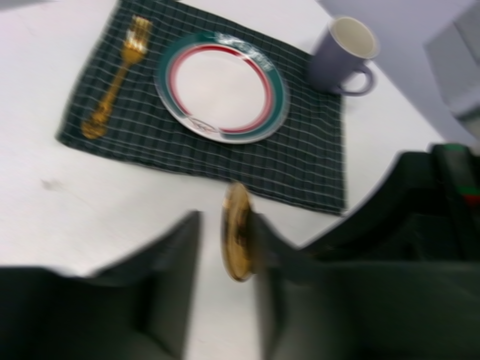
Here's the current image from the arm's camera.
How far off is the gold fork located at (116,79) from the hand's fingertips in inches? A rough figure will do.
13 inches
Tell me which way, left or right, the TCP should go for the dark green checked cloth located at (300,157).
right
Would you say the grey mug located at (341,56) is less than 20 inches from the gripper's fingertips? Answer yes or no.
yes
